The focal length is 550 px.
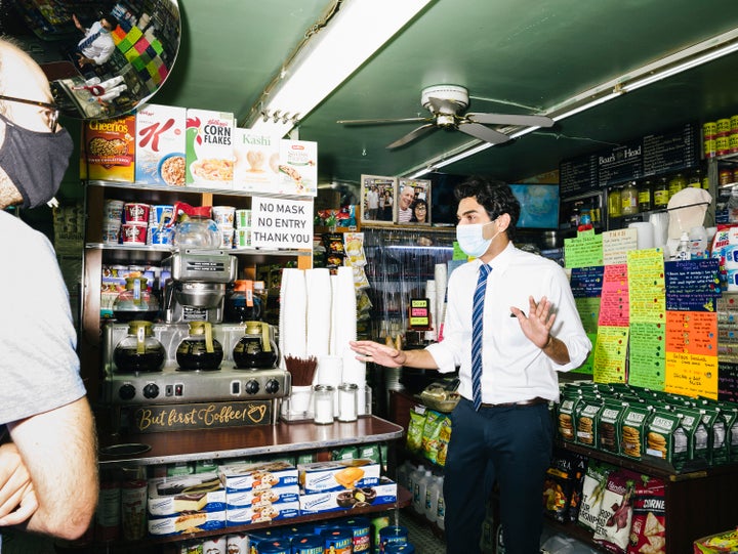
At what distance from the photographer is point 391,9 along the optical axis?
2.97m

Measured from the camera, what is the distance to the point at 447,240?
5.26 meters

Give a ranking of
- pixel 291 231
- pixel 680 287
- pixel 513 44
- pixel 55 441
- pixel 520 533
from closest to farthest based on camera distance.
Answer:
1. pixel 55 441
2. pixel 520 533
3. pixel 680 287
4. pixel 291 231
5. pixel 513 44

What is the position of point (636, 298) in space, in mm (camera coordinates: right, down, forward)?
(1417, 114, 2898)

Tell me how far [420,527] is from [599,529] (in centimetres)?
188

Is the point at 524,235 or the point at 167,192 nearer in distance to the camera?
the point at 167,192

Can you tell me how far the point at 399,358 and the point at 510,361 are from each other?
50 centimetres

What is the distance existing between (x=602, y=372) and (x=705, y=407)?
0.69 metres

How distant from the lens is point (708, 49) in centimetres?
388

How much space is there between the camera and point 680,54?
157 inches

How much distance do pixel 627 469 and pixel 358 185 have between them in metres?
6.44

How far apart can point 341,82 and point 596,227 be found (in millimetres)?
3434

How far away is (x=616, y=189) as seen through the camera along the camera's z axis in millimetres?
5973

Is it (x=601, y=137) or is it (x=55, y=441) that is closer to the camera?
(x=55, y=441)

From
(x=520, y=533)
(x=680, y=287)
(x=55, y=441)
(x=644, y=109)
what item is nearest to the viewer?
(x=55, y=441)

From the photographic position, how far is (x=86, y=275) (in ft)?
9.34

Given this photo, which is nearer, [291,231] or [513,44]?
[291,231]

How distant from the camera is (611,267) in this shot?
3.09 m

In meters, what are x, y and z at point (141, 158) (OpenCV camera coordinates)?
(-1.21, -0.63, 2.91)

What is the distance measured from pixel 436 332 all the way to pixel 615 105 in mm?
2633

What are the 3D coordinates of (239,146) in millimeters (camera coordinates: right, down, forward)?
(-738, -741, 3107)

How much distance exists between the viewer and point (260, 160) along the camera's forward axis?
3.16 metres

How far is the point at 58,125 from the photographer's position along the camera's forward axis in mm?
1059
